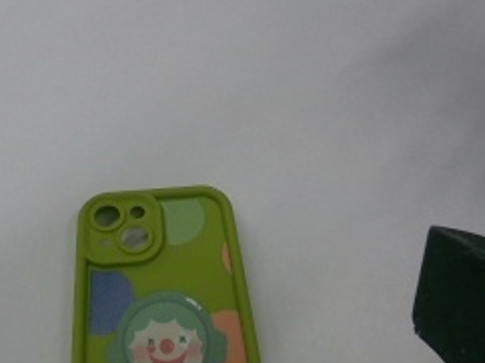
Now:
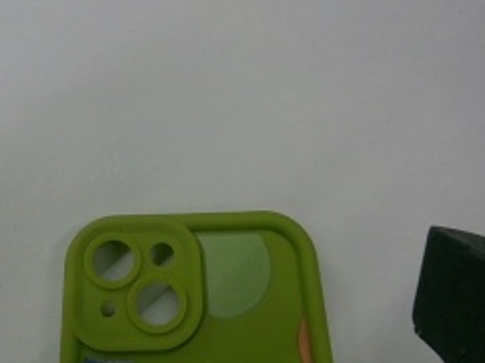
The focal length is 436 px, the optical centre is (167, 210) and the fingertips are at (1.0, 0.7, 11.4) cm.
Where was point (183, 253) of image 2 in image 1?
[150, 210]
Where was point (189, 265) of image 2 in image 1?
[154, 216]
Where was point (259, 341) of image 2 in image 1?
[198, 257]
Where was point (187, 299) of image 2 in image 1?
[153, 234]
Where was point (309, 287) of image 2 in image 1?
[228, 226]
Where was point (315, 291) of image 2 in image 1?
[232, 228]
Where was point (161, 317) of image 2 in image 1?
[137, 245]
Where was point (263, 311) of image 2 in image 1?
[200, 241]
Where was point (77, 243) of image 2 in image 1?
[84, 208]
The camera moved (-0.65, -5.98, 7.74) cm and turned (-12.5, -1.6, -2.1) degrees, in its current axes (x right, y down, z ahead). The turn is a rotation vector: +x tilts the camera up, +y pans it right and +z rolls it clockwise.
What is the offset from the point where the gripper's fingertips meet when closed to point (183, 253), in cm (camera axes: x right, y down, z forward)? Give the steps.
Same point in image 1: (150, 210)
Lens distortion: small
With the camera's turn undone = (150, 210) rotated by (12.5, 1.6, 2.1) degrees = (164, 113)
Parallax in y = 113 - 253 = -140 px
Pixels from centre = 113 - 210 = -97 px
Depth = (focal length * move down - pixels from centre * move ahead) / parallax = (436 * (-5.98) - (-97) * 7.74) / (-140) = (-2607.28 - (-750.78)) / (-140) = -1856.5 / (-140) = 13.3 cm
Right of the camera = (x - centre x) * depth / focal length = (183 - 167) * 13.3 / 436 = 0.5 cm
Down from the camera = (y - centre y) * depth / focal length = (253 - 210) * 13.3 / 436 = 1.3 cm
Offset = (right, down, depth) - fingertips = (0.5, 1.3, 13.3) - (1.0, 0.7, 11.4) = (-0.5, 0.6, 1.9) cm
Between the fingers? no
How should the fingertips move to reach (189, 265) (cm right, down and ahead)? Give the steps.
Same point in image 1: (154, 216)
Lens distortion: small
With the camera's turn undone = (154, 216) rotated by (12.5, 1.6, 2.1) degrees = (168, 119)
Parallax in y = 119 - 265 = -146 px
Pixels from centre = 119 - 210 = -91 px
Depth = (focal length * move down - pixels from centre * move ahead) / parallax = (436 * (-5.98) - (-91) * 7.74) / (-146) = (-2607.28 - (-704.34)) / (-146) = -1902.94 / (-146) = 13.0 cm
Right of the camera = (x - centre x) * depth / focal length = (189 - 167) * 13.0 / 436 = 0.7 cm
Down from the camera = (y - centre y) * depth / focal length = (265 - 210) * 13.0 / 436 = 1.6 cm
Offset = (right, down, depth) - fingertips = (0.7, 1.6, 13.0) - (1.0, 0.7, 11.4) = (-0.3, 0.9, 1.6) cm
Between the fingers? maybe
